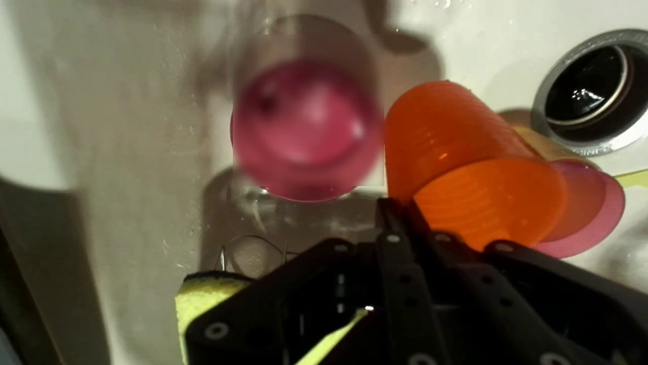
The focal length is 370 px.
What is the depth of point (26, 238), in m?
0.16
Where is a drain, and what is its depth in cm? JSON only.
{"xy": [590, 104], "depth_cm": 34.0}
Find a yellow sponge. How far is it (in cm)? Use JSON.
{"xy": [205, 290], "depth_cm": 21.7}
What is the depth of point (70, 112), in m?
0.17
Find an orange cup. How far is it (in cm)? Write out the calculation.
Location: (487, 191)
Endpoints: (389, 110), (542, 237)
Size in pixels = √((542 - 389)² + (237 - 110)²) = 199 px
Physical size ≈ 9.7 cm
Depth = focal length · physical size / size in pixels = 370 · 9.7 / 199 = 18.0 cm
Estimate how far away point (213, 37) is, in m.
0.28
